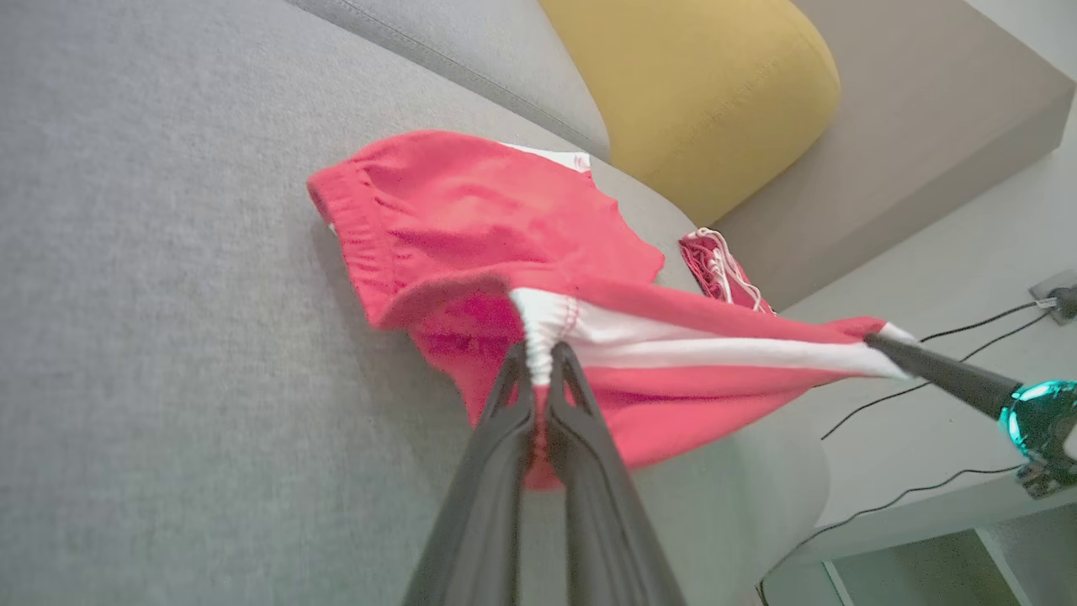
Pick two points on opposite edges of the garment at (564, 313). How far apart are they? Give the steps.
True size ≈ 20.8 cm
Endpoints: (309, 182), (761, 415)
Size in the image = √((761 - 309)² + (415 - 182)²) = 509 px
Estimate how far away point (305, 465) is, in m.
0.140
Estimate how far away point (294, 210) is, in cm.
18.3
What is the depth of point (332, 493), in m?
0.141
